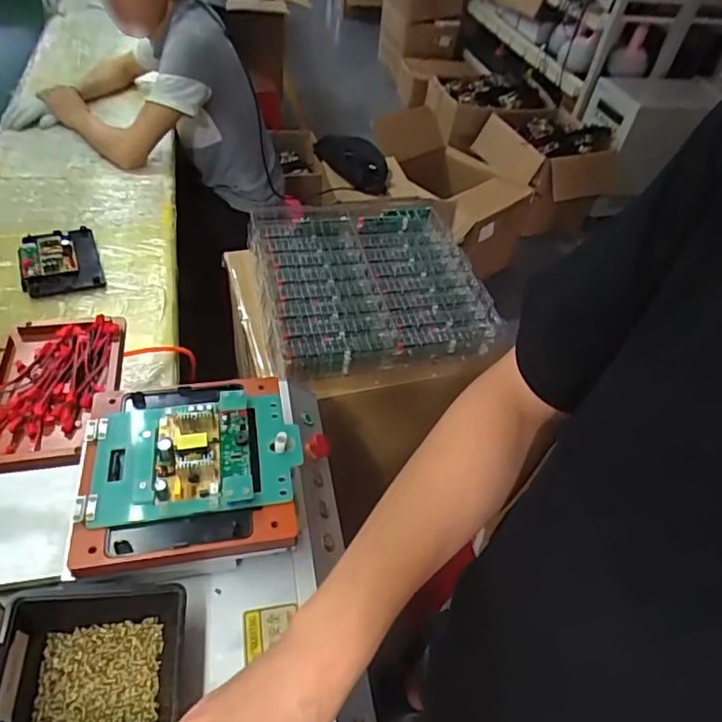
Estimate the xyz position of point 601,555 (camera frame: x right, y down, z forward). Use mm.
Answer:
(213, 172, 486)

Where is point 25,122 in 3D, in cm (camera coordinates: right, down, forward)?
(-84.0, -59.8, 137.8)

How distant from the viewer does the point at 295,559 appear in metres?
0.564

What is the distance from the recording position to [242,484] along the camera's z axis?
51.7 cm

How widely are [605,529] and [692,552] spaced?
69 millimetres

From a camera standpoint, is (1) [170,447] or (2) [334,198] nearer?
(1) [170,447]

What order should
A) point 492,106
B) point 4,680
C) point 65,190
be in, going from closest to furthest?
point 4,680
point 65,190
point 492,106

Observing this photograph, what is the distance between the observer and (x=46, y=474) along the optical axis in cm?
56.9

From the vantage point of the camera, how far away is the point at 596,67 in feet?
7.499

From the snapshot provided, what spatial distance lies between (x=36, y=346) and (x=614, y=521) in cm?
69.8

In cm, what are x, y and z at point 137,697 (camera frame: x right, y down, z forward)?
(-18.4, 27.7, 45.3)

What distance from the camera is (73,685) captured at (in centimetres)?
45.9

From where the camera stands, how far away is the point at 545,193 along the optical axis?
223.6 cm

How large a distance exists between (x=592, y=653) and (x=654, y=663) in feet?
0.155

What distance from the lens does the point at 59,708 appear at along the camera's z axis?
0.447 meters

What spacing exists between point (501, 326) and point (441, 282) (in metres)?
0.138

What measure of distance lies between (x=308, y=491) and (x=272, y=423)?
0.323 ft

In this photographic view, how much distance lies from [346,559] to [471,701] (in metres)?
0.208

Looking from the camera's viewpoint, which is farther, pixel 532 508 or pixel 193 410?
pixel 193 410

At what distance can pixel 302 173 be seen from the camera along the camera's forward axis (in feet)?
6.602

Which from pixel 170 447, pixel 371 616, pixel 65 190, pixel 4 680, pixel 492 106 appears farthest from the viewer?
pixel 492 106

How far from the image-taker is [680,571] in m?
0.467

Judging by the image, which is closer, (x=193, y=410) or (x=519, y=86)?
(x=193, y=410)
